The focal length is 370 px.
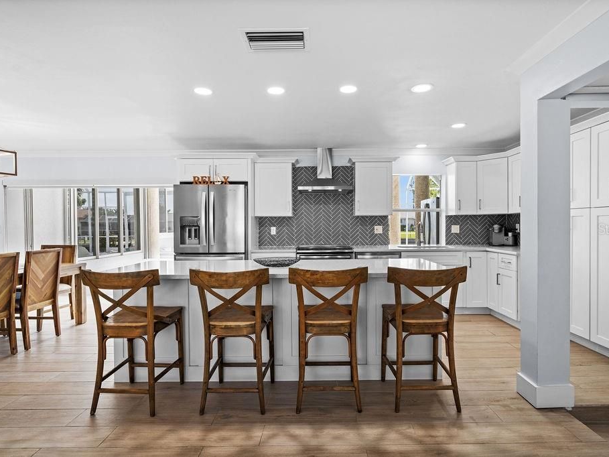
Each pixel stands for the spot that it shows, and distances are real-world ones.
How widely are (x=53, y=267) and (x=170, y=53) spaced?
10.2ft

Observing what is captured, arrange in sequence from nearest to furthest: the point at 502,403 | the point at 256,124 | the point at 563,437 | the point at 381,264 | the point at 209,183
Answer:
the point at 563,437 < the point at 502,403 < the point at 381,264 < the point at 256,124 < the point at 209,183

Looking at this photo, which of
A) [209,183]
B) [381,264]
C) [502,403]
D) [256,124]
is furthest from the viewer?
[209,183]

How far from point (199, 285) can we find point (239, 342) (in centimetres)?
77

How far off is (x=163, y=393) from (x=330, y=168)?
371 cm

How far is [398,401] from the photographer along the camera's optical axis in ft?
7.82

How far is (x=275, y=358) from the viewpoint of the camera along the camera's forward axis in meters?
2.92

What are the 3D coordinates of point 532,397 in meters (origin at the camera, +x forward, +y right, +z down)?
(2.44, 1.56, 1.16)

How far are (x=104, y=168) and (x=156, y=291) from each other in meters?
3.81

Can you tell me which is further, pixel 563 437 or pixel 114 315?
pixel 114 315

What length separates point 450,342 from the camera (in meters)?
2.41

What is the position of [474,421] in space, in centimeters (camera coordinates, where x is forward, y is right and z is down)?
(226, 107, 122)

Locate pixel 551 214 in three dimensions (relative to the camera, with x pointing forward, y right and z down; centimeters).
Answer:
(240, 167, -9)

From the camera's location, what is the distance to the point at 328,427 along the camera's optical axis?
2234mm

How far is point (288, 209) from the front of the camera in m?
5.35

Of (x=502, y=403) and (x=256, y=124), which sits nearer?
(x=502, y=403)

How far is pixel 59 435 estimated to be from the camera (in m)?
2.25

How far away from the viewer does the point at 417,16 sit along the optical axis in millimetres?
2024

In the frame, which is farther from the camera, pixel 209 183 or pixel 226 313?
pixel 209 183

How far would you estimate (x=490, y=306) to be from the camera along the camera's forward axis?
482cm

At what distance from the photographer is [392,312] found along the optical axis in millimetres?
2539

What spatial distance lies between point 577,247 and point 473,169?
1962 millimetres

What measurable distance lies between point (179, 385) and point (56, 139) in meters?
3.98
